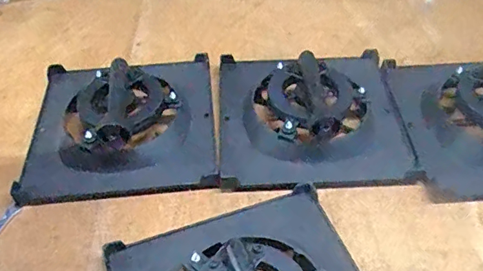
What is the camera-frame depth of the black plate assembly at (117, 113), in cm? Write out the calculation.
Edge pixels: (12, 184), (217, 166)
Real span parallel to the image plane ≈ 33.1 cm
Span in the image = √((217 - 12)² + (184 - 166)²) = 206 px
Focal length ≈ 460 px
Distance from the camera = focal length · real span / span in the image = 460 · 33.1 / 206 = 73.9 cm
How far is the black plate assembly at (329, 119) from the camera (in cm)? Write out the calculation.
Edge pixels: (220, 140), (411, 141)
Real span parallel to the image plane ≈ 31.4 cm
Span in the image = √((411 - 220)² + (141 - 140)²) = 191 px
Distance from the camera = focal length · real span / span in the image = 460 · 31.4 / 191 = 75.6 cm
